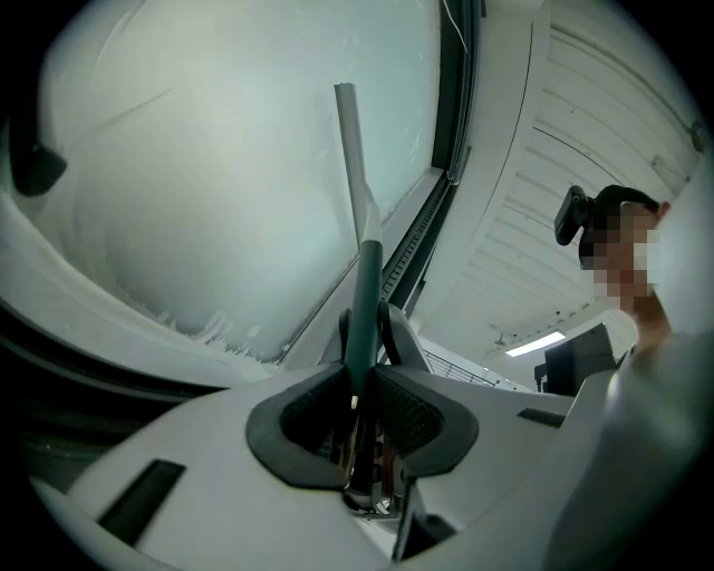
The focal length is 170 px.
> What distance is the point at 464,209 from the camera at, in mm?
1202
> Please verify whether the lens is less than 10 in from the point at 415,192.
No
